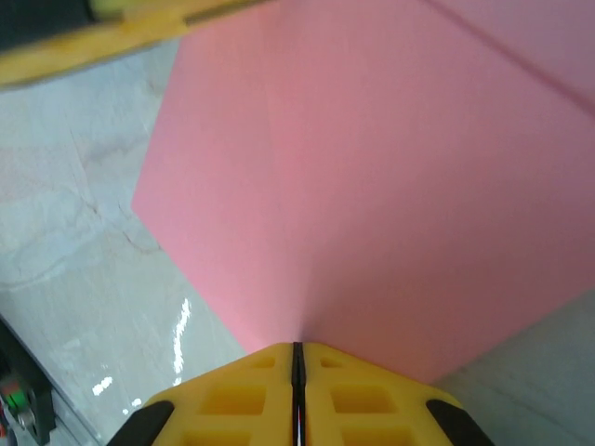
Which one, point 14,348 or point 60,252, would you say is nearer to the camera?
point 60,252

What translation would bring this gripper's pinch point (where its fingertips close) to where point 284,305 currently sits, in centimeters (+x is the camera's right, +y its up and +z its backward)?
(-0.4, 1.4, -0.1)

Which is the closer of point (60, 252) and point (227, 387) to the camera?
point (227, 387)

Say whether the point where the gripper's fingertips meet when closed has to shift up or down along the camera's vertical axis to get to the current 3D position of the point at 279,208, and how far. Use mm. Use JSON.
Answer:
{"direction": "up", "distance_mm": 39}

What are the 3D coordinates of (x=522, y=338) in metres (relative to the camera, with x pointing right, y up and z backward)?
(0.039, -0.020, -0.062)

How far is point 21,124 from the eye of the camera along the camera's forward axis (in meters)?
0.16

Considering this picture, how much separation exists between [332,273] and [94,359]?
6.30 inches

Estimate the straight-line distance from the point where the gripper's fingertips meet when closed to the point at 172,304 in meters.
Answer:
0.05

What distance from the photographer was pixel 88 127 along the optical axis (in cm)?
12.7

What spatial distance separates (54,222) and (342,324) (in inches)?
5.86

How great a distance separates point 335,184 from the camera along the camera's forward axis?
7.6 centimetres

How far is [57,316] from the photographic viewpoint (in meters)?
0.20

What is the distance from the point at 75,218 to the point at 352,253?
0.13 metres

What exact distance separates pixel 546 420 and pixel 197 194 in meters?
0.09

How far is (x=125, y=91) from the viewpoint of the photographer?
10.9 cm

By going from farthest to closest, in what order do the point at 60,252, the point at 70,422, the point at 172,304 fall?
the point at 70,422, the point at 60,252, the point at 172,304

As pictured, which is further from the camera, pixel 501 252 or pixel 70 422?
pixel 70 422

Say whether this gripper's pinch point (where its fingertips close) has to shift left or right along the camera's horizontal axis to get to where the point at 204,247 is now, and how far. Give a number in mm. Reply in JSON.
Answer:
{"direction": "left", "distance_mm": 27}

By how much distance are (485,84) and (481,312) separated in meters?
0.04

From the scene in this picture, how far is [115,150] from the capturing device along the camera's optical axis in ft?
0.40

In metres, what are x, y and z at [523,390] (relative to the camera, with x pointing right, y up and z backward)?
(0.041, -0.030, -0.064)

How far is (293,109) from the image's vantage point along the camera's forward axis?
77 millimetres

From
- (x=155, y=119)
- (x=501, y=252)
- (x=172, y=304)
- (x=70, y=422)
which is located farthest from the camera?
(x=70, y=422)

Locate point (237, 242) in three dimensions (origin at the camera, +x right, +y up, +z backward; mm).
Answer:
(-15, -5, -98)

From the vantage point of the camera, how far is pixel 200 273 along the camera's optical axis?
0.11 metres

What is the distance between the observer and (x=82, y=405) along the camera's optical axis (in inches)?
8.50

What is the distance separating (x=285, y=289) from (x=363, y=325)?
2.1 cm
